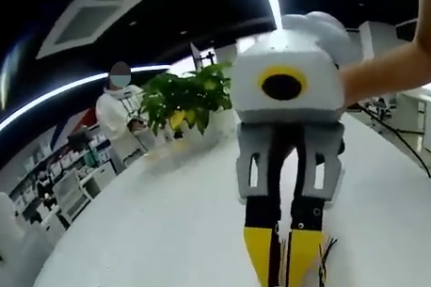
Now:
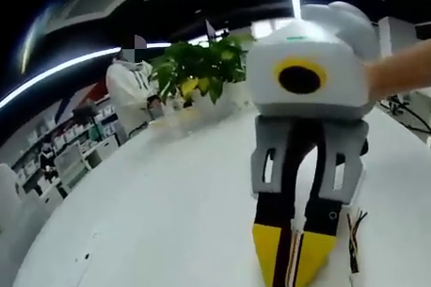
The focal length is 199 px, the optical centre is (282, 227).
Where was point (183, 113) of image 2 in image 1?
[174, 145]
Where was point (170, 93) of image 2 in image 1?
[160, 124]
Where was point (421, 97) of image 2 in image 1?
[407, 99]
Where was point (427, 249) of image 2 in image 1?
[397, 263]
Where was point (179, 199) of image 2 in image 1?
[175, 233]
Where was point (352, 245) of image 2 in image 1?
[321, 271]
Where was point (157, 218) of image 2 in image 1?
[158, 251]
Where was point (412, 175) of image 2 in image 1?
[388, 190]
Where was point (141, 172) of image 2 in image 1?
[139, 205]
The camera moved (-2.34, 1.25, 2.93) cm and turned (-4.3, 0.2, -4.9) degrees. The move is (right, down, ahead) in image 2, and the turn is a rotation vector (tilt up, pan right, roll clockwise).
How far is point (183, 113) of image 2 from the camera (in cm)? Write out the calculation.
Same point in image 1: (174, 145)
Lens distortion: too large to triangulate
Depth by eye: about 46.1 cm
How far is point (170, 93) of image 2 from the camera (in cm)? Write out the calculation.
Same point in image 1: (160, 124)
Lens distortion: too large to triangulate
Depth by eye: about 48.6 cm
